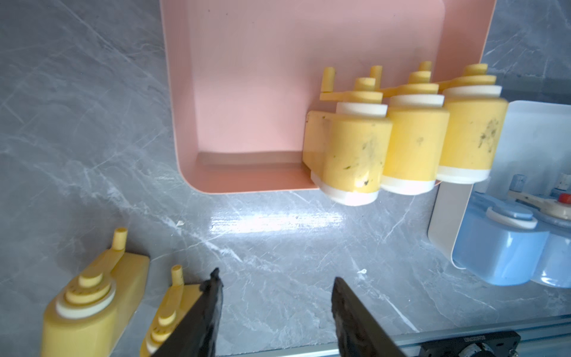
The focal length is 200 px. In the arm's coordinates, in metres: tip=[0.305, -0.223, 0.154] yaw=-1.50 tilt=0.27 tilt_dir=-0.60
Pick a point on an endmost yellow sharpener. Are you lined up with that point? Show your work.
Endmost yellow sharpener: pixel (181, 296)
Spot straight below the gripper: (259, 191)
Gap right in the picture ≈ -0.087 m
Gap up in the picture ≈ -0.096 m
Picture right, in the arm's axes = (cos(yaw), sin(yaw)) = (cos(-1.50), sin(-1.50)) = (0.071, -0.997)
Picture up, in the arm's axes = (-sin(yaw), cos(yaw)) = (0.997, 0.071)
Move = gap right × picture right + gap up × picture up = -0.087 × (0.071, -0.997) + (-0.096) × (0.997, 0.071) = (-0.102, 0.080) m
Goal = tip + move = (0.305, -0.223) + (-0.102, 0.080) = (0.203, -0.143) m
Length of the move = √((-0.102)² + 0.080²) = 0.130 m
Lined up (within 0.02 m)? 0.130 ≥ 0.02, so no
